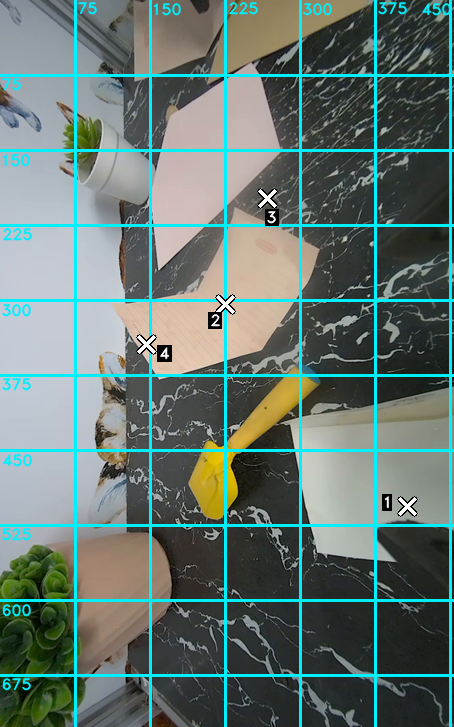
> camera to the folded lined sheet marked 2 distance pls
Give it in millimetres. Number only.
346
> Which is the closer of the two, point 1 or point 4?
point 1
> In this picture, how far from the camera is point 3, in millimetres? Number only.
323
